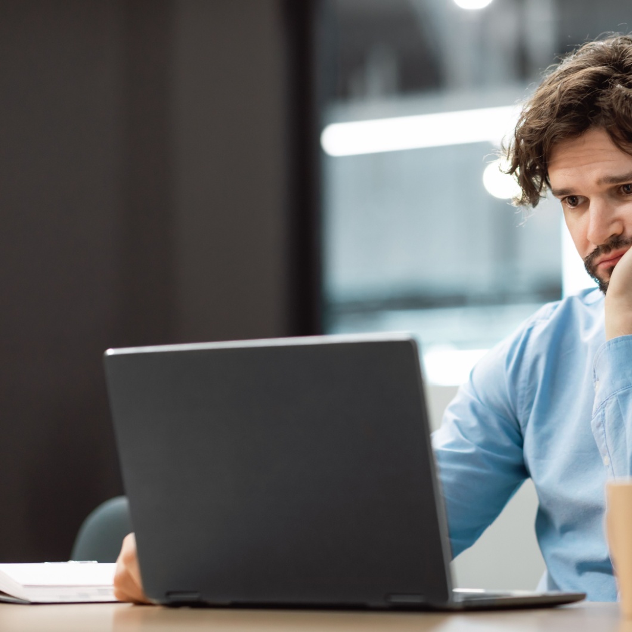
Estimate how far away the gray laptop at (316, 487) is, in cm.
152.2
